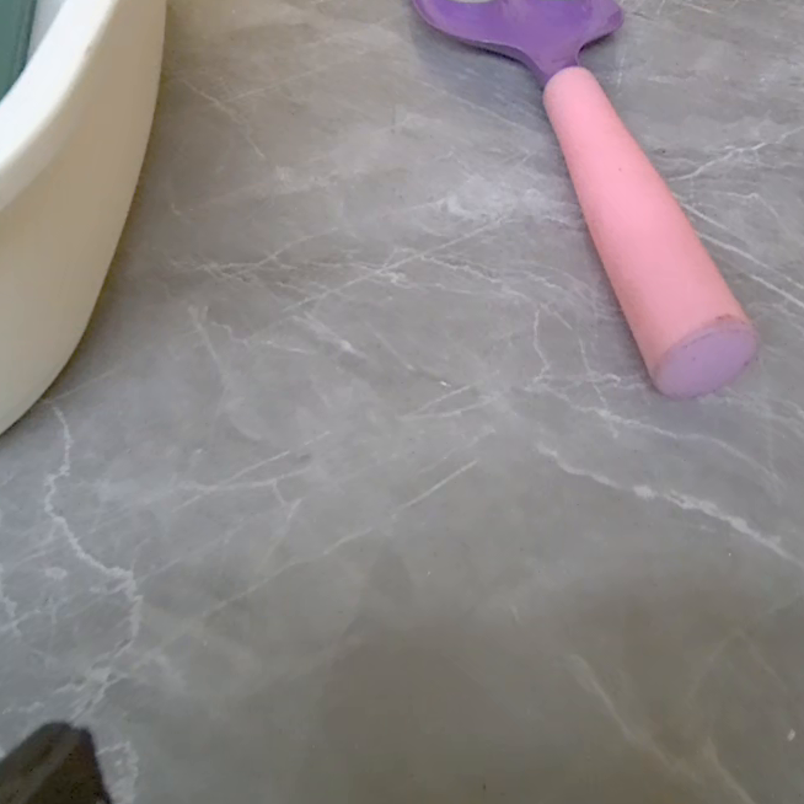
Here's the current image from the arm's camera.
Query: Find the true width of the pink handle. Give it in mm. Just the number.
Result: 23
